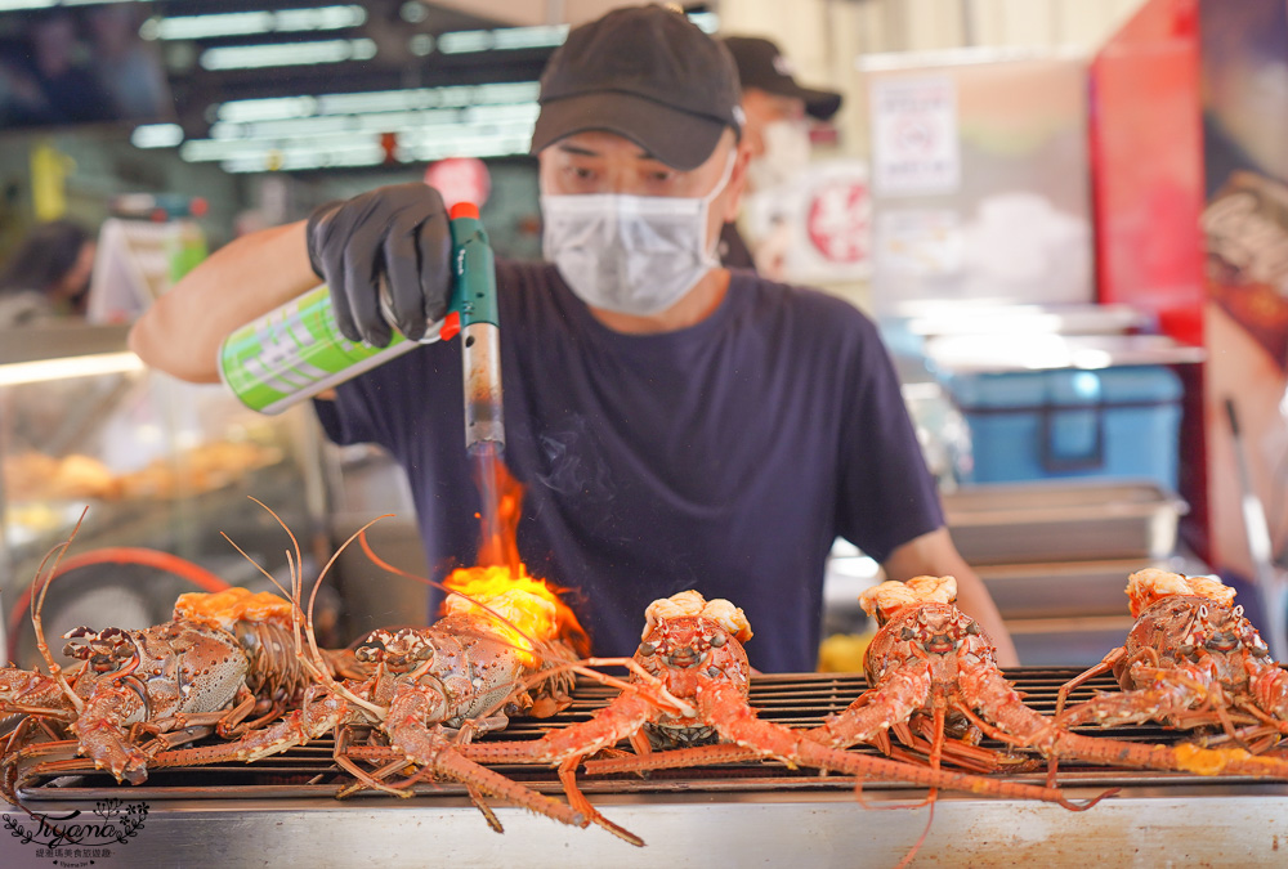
- straight-line distance the metal tray at (x=1064, y=520) to the white face mask at (x=631, y=245): 28.5 inches.
- camera depth of the white face mask at (x=631, y=245): 33.1 inches.
- 3D distance between the butane gas canister at (x=332, y=357) and the black glove at (x=388, y=254): 3.5 inches.
